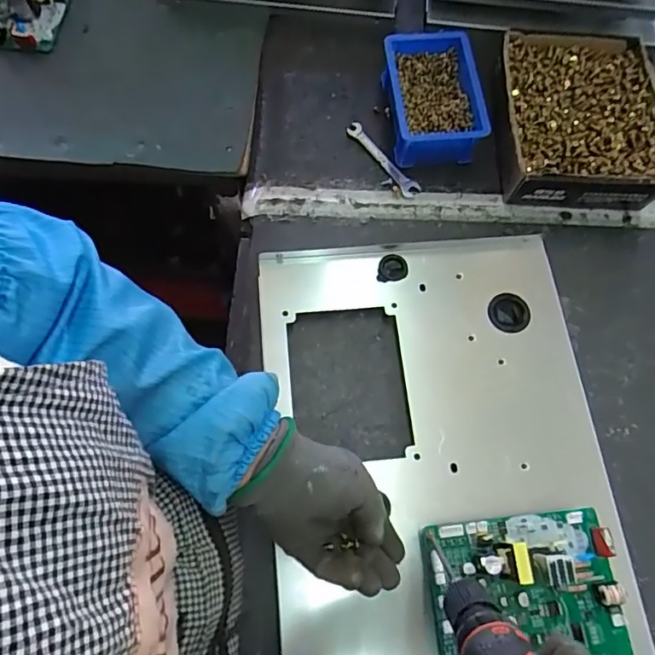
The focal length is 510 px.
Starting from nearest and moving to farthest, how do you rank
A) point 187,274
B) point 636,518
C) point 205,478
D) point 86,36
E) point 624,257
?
point 205,478
point 636,518
point 624,257
point 86,36
point 187,274

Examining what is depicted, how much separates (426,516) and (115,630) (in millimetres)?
317

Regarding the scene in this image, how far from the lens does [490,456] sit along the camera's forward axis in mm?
480

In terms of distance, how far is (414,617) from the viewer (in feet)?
1.388

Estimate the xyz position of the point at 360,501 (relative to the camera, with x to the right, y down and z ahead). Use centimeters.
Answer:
(2.4, 13.0, 38.2)

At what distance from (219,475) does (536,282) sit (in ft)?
1.247

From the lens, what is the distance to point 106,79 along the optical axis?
2.065ft

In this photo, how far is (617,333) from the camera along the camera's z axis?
21.54 inches

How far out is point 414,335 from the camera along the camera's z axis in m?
0.523

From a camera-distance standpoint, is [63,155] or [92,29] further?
[92,29]

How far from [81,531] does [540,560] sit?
35.5 centimetres

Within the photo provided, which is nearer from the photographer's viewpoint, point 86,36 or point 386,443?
point 386,443

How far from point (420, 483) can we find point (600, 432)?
19.6cm

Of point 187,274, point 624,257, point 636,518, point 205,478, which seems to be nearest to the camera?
point 205,478

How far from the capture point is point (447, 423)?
491 millimetres

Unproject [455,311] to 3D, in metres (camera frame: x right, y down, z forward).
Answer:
(0.132, -0.016, 0.530)

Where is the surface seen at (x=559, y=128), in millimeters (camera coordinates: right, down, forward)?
(275, -236, 608)

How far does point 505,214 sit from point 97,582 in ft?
1.780

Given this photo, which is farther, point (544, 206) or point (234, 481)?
point (544, 206)

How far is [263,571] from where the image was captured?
459 millimetres

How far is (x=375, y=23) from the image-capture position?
0.678 meters

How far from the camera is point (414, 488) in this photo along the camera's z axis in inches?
18.38

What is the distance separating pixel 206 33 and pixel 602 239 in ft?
1.799
